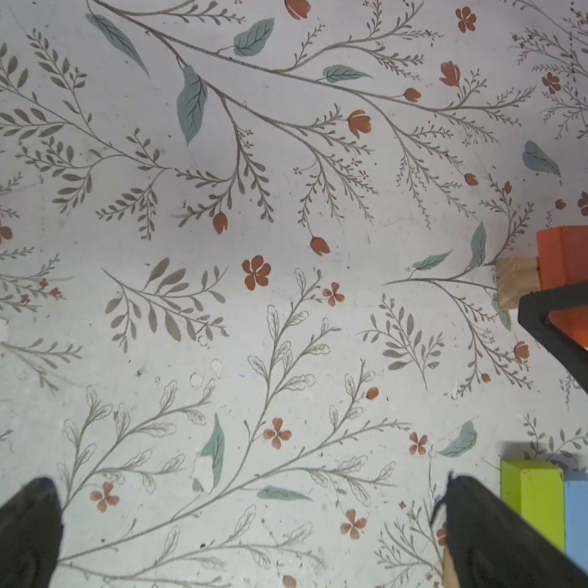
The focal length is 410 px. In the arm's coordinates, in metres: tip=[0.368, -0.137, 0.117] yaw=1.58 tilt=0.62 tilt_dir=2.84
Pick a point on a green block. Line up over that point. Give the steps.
Green block: pixel (531, 480)
Going straight down, the gripper lands at: (205, 405)
Gap right in the picture ≈ 0.183 m
Gap up in the picture ≈ -0.045 m
Picture right, in the arm's axes = (cos(yaw), sin(yaw)) = (cos(1.58), sin(1.58)) = (-0.009, 1.000)
Picture up, in the arm's axes = (-sin(yaw), cos(yaw)) = (-1.000, -0.009)
Move = gap right × picture right + gap up × picture up = 0.183 × (-0.009, 1.000) + (-0.045) × (-1.000, -0.009) = (0.043, 0.183) m
New position = tip + move = (0.368, -0.137) + (0.043, 0.183) = (0.411, 0.046) m
Distance to move = √(0.043² + 0.183²) = 0.188 m
Lined up before moving (within 0.02 m)? 0.188 ≥ 0.02, so no
